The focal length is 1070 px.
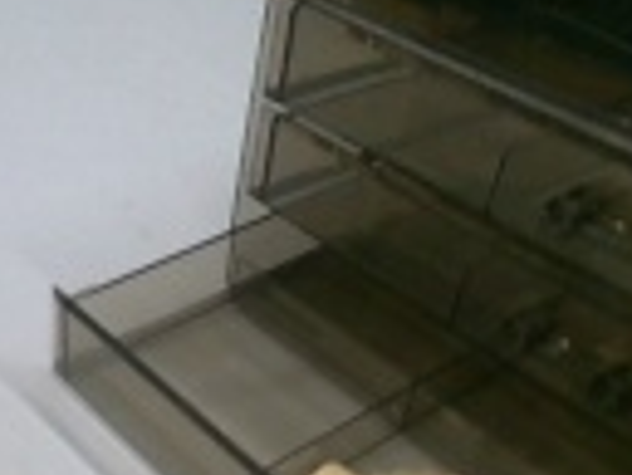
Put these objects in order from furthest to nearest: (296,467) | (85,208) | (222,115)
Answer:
(222,115) > (85,208) > (296,467)

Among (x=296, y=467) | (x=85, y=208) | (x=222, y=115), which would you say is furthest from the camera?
(x=222, y=115)

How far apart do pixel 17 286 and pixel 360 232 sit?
0.11m

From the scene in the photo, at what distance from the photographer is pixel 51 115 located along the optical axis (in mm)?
447

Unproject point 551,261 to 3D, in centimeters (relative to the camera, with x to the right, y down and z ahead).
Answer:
(5.2, 0.6, 26.6)

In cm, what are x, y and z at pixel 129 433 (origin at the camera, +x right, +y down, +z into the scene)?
(-5.0, 5.3, 28.4)

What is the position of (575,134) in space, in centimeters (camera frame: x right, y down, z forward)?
(5.5, -2.2, 25.6)

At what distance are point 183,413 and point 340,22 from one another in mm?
111

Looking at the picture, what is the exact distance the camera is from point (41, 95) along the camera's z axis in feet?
1.51

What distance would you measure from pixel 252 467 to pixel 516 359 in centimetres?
7.4

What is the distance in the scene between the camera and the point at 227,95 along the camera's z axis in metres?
0.49

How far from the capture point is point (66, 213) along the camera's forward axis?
38.1cm

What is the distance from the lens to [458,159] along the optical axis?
0.916 ft

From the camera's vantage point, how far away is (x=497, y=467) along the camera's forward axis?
29.7 centimetres

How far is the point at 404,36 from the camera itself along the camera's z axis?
0.927 feet

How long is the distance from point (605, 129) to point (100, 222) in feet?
0.62

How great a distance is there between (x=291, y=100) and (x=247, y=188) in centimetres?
3.5

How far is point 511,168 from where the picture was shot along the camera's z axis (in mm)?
269

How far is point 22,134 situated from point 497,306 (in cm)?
22.6

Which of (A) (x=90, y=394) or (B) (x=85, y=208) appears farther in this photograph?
(B) (x=85, y=208)

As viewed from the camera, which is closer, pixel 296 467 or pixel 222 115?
pixel 296 467

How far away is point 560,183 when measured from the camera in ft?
0.86
